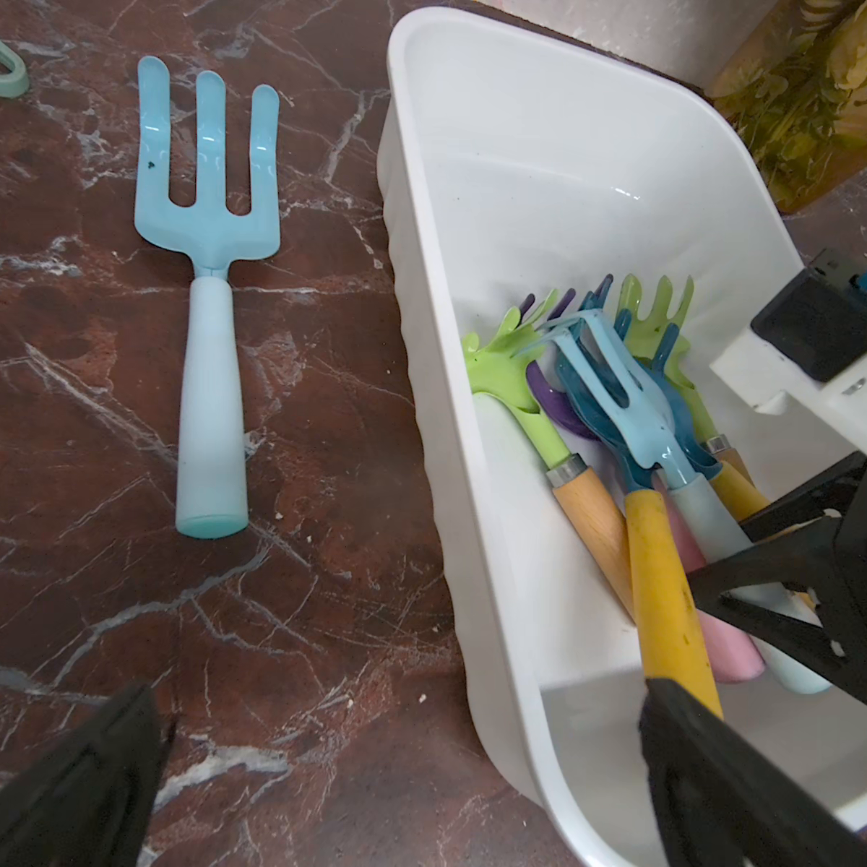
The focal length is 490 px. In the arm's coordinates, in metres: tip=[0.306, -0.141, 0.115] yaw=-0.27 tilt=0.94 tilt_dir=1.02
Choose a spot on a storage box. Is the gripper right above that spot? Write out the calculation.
Storage box: pixel (459, 149)
Where the gripper would land: (302, 686)
Gap right in the image: about 0.073 m
Gap up in the image: about 0.282 m
Image right, in the arm's axes = (cos(yaw), sin(yaw)) = (cos(-0.27), sin(-0.27)) = (0.964, -0.267)
Image up, in the arm's axes = (-sin(yaw), cos(yaw)) = (0.267, 0.964)
Move = gap right * image right + gap up * image up = 0.073 * (0.964, -0.267) + 0.282 * (0.267, 0.964) = (0.146, 0.252) m
New position = tip + move = (0.306, -0.141) + (0.146, 0.252) = (0.452, 0.111) m
Length of the move = sqrt(0.146^2 + 0.252^2) = 0.291 m
Lined up (within 0.02 m)? 0.291 >= 0.02, so no
